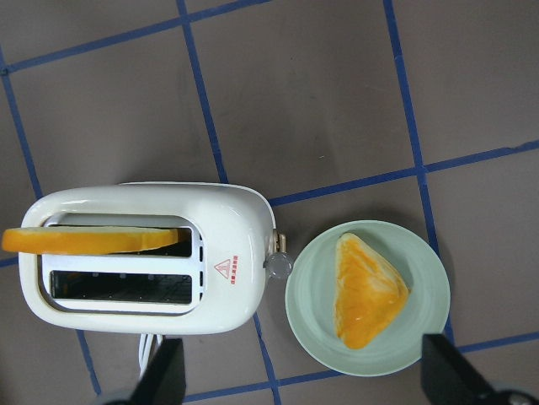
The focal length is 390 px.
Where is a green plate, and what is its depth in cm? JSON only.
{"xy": [396, 349], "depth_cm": 49.8}
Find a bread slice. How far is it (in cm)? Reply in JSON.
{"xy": [371, 295], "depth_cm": 44.8}
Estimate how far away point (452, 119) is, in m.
0.465
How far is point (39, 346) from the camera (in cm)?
54.6
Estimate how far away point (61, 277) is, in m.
0.367
